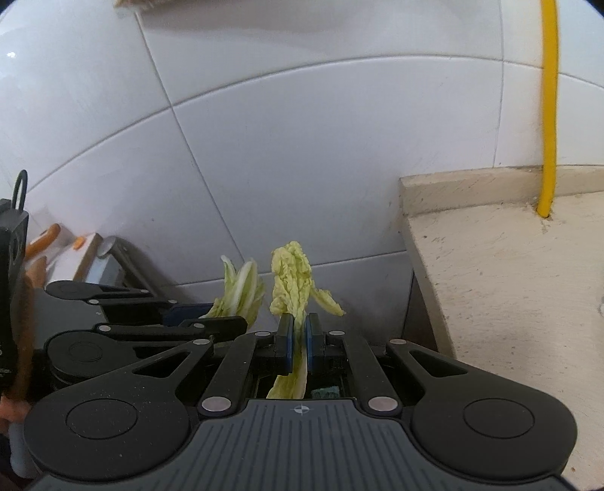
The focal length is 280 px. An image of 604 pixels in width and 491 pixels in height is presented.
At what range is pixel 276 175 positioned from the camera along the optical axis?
28.0 centimetres

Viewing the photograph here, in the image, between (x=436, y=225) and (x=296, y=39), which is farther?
(x=436, y=225)

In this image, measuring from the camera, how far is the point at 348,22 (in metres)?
0.168

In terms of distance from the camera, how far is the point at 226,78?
204 mm

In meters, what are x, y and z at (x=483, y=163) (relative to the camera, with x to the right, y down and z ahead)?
(0.206, -0.106, 0.258)

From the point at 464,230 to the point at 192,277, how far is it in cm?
36.2

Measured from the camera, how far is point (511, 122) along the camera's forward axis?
0.711 feet

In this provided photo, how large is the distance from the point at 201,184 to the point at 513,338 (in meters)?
0.334

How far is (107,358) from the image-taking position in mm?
103

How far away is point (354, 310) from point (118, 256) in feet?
1.216

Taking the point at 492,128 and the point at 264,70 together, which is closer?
the point at 264,70

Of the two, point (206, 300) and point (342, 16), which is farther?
point (206, 300)

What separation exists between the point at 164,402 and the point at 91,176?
334 mm

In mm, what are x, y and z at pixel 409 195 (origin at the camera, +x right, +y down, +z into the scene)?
(115, -65, 279)

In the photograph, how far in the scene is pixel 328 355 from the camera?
91 mm

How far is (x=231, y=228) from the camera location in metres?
0.330

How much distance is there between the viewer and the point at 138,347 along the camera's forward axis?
0.393 feet

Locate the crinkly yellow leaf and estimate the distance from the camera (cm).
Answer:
(295, 275), 16.7 cm
